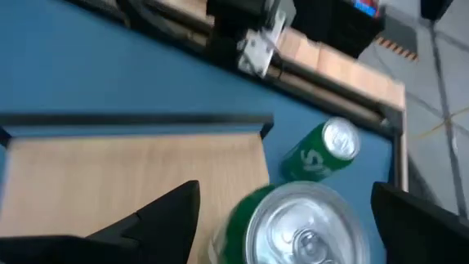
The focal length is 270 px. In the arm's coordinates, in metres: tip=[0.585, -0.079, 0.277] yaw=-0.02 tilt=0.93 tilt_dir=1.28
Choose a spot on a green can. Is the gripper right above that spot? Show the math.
Green can: pixel (295, 240)
Spot straight below the gripper: (287, 194)
Error right in the image ≈ 0.004 m
Error up in the image ≈ -0.018 m
Image right, in the arm's axes = (cos(yaw), sin(yaw)) = (cos(-0.02), sin(-0.02)) = (1.000, -0.020)
Image up, in the arm's axes = (-sin(yaw), cos(yaw)) = (0.020, 1.000)
Move = error right × image right + error up × image up = 0.004 × (1.000, -0.020) + (-0.018) × (0.020, 1.000) = (0.004, -0.018) m
Goal = tip + move = (0.585, -0.079) + (0.004, -0.018) = (0.589, -0.097) m
Distance to move = √(0.004² + (-0.018)²) = 0.018 m
Lined up (within 0.02 m)? 0.018 < 0.02, so yes
